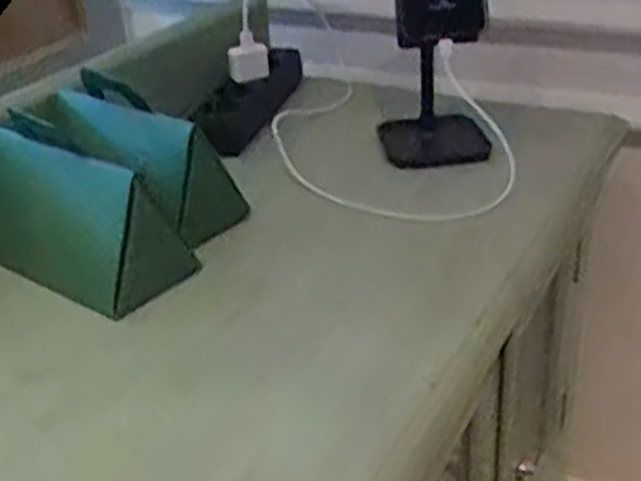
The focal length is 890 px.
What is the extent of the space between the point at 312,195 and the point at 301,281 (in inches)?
4.87

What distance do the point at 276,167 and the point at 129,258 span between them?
21.1 cm

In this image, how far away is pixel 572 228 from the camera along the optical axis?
1.13 meters

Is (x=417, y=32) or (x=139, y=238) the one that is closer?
(x=139, y=238)

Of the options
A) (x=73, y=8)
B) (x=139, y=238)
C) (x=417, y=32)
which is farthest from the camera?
(x=73, y=8)

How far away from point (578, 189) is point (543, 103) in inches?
5.33

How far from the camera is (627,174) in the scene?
1.00 m

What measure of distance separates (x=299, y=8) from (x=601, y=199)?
42.6cm

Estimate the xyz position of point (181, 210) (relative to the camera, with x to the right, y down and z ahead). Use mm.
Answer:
(-104, -22, 669)

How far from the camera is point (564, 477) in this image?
3.892 ft

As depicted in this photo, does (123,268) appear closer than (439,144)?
Yes

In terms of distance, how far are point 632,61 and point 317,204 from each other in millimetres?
472

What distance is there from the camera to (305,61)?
1.04 meters

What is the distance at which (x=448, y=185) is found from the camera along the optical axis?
75.3 cm

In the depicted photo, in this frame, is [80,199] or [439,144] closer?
[80,199]

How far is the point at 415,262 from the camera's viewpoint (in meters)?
0.61

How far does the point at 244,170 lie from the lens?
79.1cm

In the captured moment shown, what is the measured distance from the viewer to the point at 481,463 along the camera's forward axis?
0.73 meters

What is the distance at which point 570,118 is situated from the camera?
93.5cm

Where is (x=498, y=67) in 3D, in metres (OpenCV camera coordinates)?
(0.199, -0.193, 0.986)

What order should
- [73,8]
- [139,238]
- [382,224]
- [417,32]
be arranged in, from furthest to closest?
[73,8] → [417,32] → [382,224] → [139,238]

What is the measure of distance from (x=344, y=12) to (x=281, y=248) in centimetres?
37.7

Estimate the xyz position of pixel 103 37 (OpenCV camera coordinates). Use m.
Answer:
(-0.258, -0.241, 1.059)
